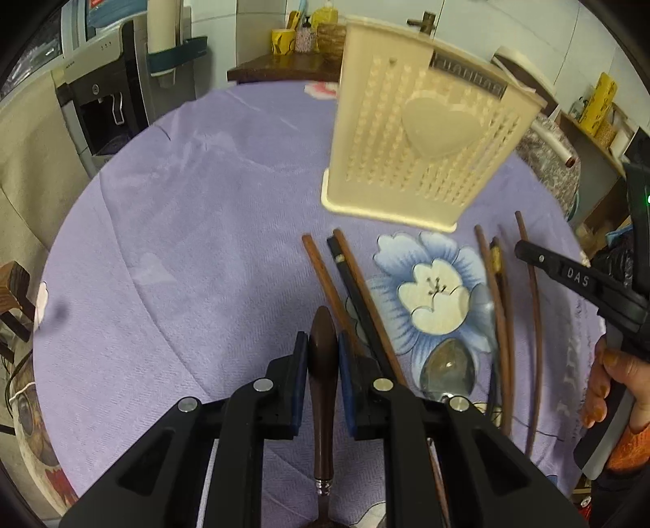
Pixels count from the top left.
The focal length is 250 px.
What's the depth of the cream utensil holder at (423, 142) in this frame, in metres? 0.142 m, roughly.
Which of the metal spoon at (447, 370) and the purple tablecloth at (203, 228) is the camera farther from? I'd go with the purple tablecloth.
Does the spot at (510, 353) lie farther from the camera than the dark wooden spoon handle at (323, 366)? Yes.
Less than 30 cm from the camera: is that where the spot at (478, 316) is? Yes.
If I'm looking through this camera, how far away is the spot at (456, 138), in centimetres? About 13.2 cm from the camera.
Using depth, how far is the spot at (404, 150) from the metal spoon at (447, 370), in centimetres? Straight line: 15.5 cm.
